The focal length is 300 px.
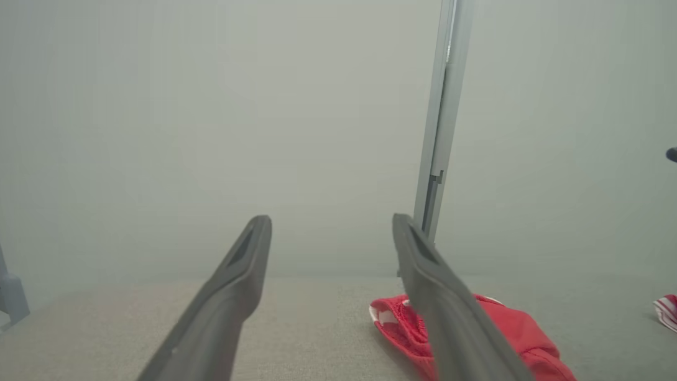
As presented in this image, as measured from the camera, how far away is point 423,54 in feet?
2.326

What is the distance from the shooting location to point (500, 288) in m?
0.497

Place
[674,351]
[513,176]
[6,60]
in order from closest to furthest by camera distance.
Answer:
[674,351] → [6,60] → [513,176]

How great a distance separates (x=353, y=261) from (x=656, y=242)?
963 mm

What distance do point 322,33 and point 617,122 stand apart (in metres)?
0.804

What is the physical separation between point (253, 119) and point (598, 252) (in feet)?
3.466

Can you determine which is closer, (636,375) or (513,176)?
(636,375)

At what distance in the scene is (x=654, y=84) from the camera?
781mm

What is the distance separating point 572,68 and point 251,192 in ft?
2.765

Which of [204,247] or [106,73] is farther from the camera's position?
[204,247]

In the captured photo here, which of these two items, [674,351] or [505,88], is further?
[505,88]

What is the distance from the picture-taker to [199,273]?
74.7 cm

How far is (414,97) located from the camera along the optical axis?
2.399 ft

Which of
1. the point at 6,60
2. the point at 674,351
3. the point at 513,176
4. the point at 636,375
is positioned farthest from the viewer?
the point at 513,176

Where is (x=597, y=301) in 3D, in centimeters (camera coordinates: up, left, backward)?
(-17.7, -41.3, -46.8)

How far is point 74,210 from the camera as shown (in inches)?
26.24

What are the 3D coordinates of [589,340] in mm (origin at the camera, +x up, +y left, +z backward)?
(-190, -316, -367)

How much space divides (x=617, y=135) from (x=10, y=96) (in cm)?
143.6

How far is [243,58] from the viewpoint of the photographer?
2.136ft

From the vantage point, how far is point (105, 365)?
0.300 meters

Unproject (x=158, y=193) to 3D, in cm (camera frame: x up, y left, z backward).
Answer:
(-0.7, 40.8, -68.8)

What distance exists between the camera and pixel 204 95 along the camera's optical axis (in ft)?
2.149

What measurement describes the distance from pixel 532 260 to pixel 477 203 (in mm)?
267
